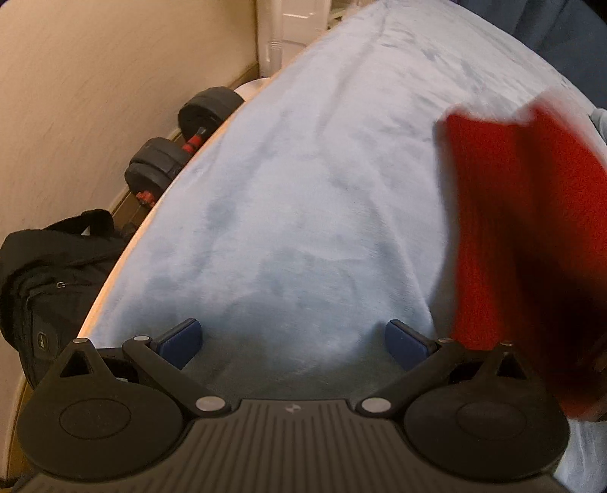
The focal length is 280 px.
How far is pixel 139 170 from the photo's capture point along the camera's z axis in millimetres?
526

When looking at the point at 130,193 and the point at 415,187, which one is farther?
the point at 130,193

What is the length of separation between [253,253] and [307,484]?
5.49 inches

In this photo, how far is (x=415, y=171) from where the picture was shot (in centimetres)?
20.8

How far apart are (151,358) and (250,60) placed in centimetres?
103.1

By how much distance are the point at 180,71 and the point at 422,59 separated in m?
0.58

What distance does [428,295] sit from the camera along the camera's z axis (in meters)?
0.17

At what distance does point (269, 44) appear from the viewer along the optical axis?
666mm

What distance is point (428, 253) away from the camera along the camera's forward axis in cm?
17.8

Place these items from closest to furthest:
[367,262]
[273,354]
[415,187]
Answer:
1. [273,354]
2. [367,262]
3. [415,187]

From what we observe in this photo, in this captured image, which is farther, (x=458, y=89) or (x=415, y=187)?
(x=458, y=89)

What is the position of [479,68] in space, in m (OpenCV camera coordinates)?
(0.331, -0.336, 0.347)

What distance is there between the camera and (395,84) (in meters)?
0.26

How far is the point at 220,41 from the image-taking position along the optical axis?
24.93 inches

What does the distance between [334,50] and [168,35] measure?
46.3cm

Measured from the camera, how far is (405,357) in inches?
4.48

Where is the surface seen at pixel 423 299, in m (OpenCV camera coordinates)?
(0.078, 0.028, 0.161)

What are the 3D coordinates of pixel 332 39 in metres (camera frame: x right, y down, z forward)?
(0.050, -0.302, 0.309)

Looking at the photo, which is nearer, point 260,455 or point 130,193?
point 260,455

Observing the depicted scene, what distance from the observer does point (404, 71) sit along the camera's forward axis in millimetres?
282

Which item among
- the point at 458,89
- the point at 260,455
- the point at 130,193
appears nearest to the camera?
the point at 260,455

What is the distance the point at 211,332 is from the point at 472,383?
5.02 inches

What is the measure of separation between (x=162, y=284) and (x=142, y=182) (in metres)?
0.50
